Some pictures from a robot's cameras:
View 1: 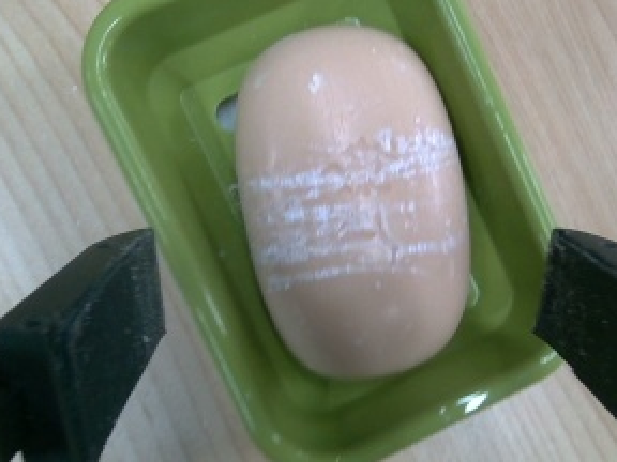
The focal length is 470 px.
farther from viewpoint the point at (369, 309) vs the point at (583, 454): the point at (583, 454)
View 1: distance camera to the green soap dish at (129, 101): 117 mm
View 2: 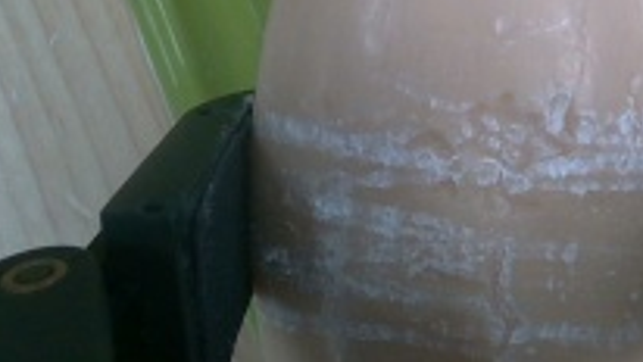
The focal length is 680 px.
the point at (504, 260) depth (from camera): 76 mm
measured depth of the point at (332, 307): 84 mm
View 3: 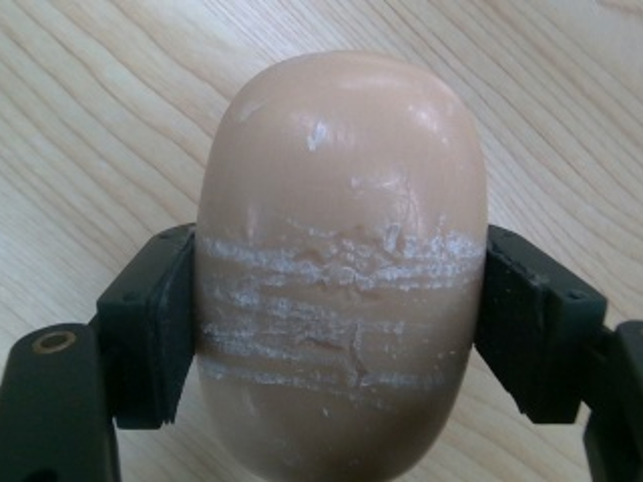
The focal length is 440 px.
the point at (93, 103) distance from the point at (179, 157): 32 mm
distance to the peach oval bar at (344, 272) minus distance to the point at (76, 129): -61 mm
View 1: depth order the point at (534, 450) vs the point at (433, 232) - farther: the point at (534, 450)
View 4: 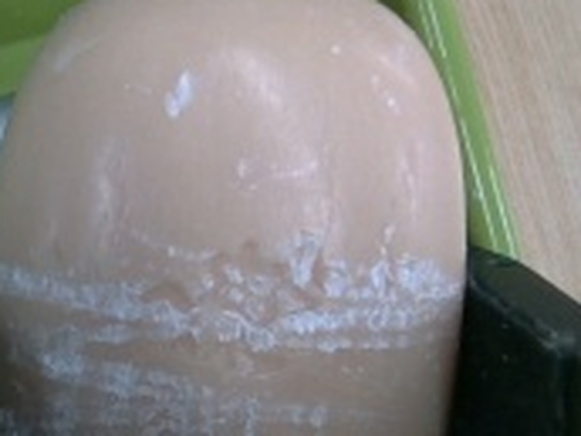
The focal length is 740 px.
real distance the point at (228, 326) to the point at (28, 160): 27 mm
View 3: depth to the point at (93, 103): 136 mm
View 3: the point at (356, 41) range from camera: 140 mm
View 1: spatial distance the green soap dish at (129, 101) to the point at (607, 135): 148 mm
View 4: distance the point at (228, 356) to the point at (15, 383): 24 mm
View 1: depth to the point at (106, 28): 108 mm
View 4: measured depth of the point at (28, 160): 75 mm
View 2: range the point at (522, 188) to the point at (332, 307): 27 mm
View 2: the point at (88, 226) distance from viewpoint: 161 mm
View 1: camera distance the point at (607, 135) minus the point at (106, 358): 78 mm
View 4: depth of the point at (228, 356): 74 mm
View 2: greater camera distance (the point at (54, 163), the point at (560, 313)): the point at (54, 163)
